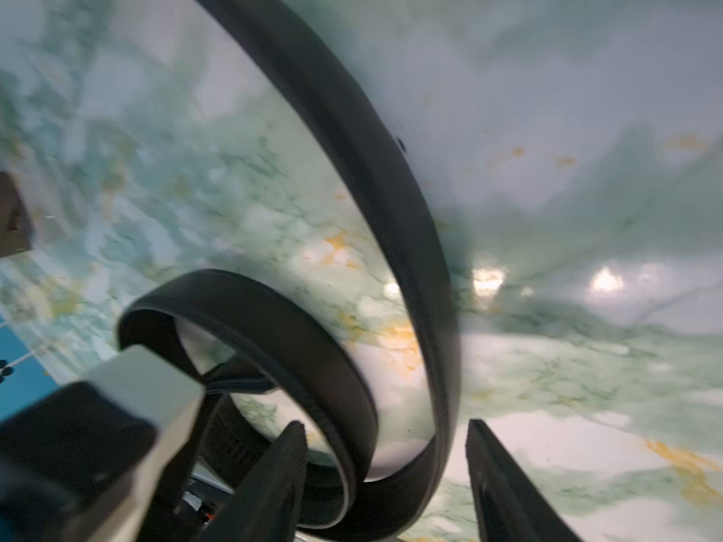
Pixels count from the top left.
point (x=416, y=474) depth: 15.9 centimetres
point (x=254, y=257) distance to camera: 15.0 centimetres
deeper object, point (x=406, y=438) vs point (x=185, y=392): point (x=406, y=438)
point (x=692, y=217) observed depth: 7.3 centimetres
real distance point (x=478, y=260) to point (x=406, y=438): 10.5 centimetres
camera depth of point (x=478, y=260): 10.2 centimetres
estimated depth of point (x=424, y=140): 9.3 centimetres
